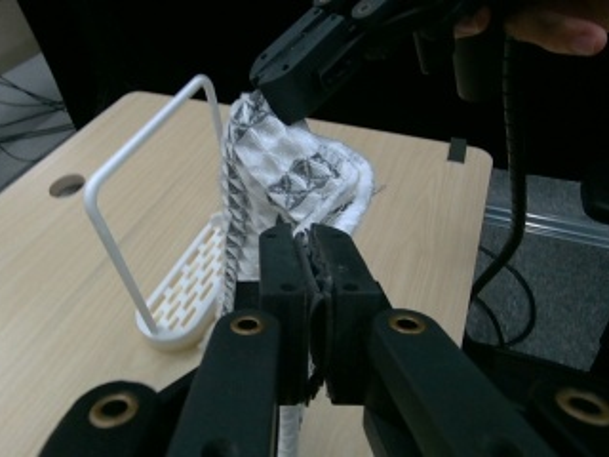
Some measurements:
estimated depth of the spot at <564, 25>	175 millimeters
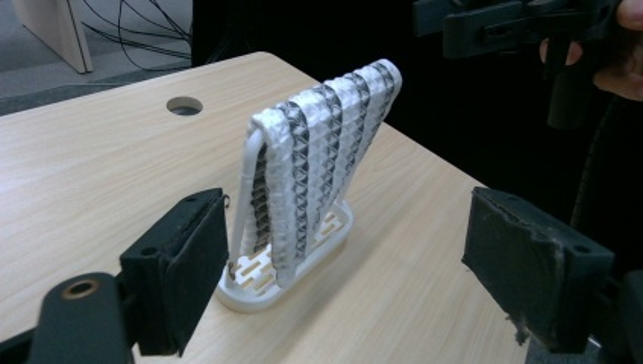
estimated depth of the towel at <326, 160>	215 millimeters
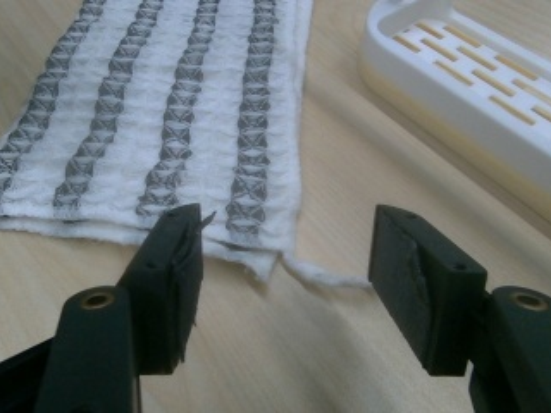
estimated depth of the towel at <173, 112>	174 millimeters
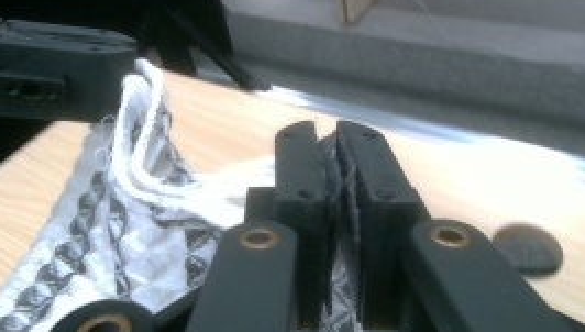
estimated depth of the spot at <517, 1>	1665 millimeters
